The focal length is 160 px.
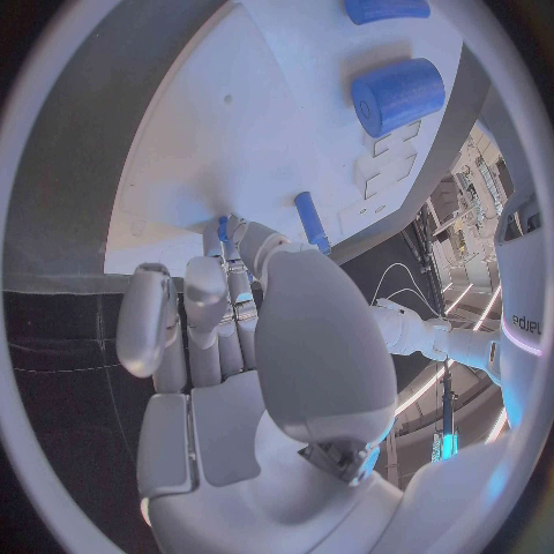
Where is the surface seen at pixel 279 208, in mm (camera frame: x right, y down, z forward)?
(9, -56, 155)

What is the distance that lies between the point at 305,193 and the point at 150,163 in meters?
0.125

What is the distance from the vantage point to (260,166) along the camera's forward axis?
0.104 metres

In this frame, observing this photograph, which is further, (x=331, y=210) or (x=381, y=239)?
(x=381, y=239)

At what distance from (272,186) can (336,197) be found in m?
0.097

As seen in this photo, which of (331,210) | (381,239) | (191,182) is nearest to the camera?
(191,182)

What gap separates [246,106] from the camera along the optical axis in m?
0.065

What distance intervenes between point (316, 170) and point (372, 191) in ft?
0.263

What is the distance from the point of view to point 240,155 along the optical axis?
9.0 centimetres

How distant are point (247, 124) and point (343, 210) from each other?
0.186 metres

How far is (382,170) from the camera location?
124 millimetres

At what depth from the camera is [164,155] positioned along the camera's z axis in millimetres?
67

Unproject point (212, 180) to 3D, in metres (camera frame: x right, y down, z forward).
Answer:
(-0.041, -0.054, 0.098)

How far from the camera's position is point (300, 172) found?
0.400 feet

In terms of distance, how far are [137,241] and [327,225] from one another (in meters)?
0.260

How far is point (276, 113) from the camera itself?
73 millimetres

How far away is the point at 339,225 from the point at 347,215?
0.094 ft

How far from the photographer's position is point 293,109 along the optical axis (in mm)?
73

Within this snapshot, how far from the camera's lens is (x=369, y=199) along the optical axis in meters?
0.196

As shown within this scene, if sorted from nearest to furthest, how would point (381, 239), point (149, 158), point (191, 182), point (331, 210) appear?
point (149, 158), point (191, 182), point (331, 210), point (381, 239)

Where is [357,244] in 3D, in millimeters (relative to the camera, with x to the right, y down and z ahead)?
(292, -88, 478)

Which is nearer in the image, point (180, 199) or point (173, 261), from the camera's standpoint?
point (180, 199)

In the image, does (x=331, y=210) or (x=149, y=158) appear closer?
(x=149, y=158)
